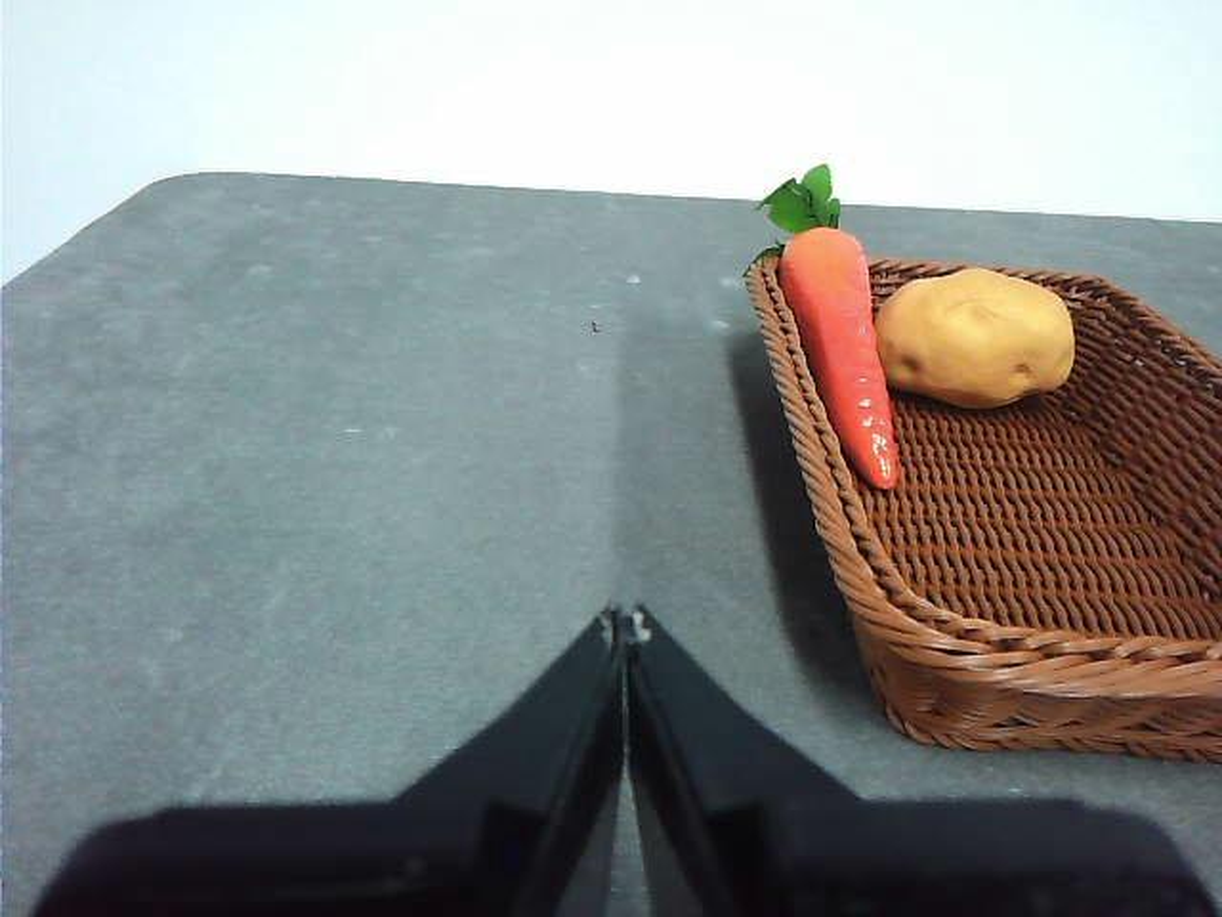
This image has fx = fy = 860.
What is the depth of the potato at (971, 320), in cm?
39.5
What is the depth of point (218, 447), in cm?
36.7
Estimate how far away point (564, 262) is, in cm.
58.4
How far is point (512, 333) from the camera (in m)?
0.483
